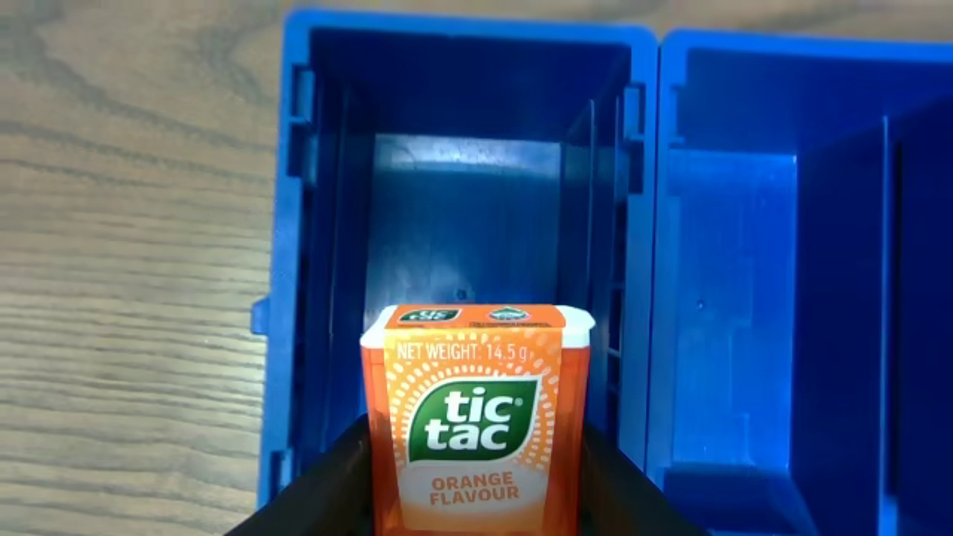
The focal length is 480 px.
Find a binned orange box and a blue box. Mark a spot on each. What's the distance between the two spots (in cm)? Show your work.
Binned orange box: pixel (474, 367), depth ≈ 7.8 cm
Blue box: pixel (474, 191), depth ≈ 20.1 cm
Difference across the image ≈ 4.8 cm
Depth difference = 20.1 - 7.8 = 12.3 cm
Total distance = √(difference across the image² + depth difference²) = √(4.8² + 12.3²) = 13.2 cm
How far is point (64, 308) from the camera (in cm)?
19.8
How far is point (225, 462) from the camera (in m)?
0.196
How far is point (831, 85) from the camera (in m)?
0.144
